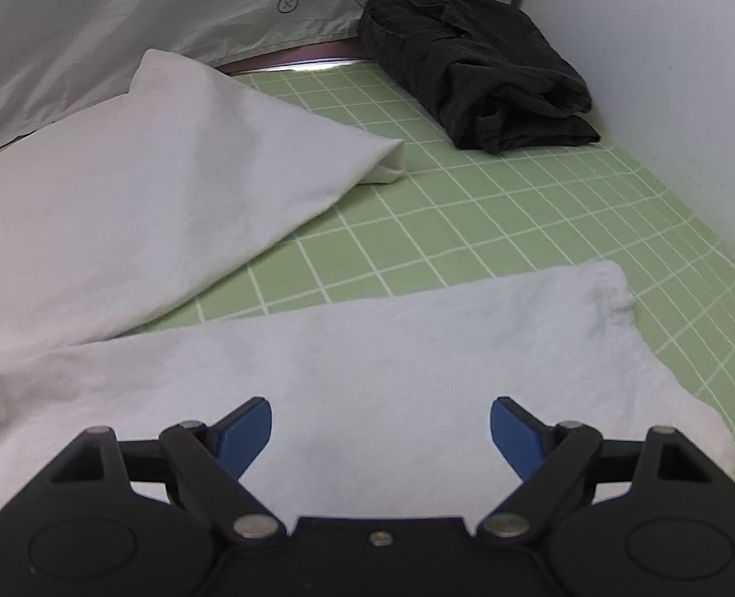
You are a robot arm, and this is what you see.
The range from the camera to the folded black garment at pixel <479, 77> is 341 mm.
Looking through the camera, the white wall at pixel <690, 71> is about 325 mm away.
Measured point to point, the folded black garment at pixel <479, 77> and the white wall at pixel <690, 71> are 265 mm apart.
The range from the camera to point <380, 505> is 184 mm.
The estimated distance from point <367, 283> to point <340, 94> is 284 mm.
Seen from the camera, point <648, 459> lies at a depth of 67 mm.
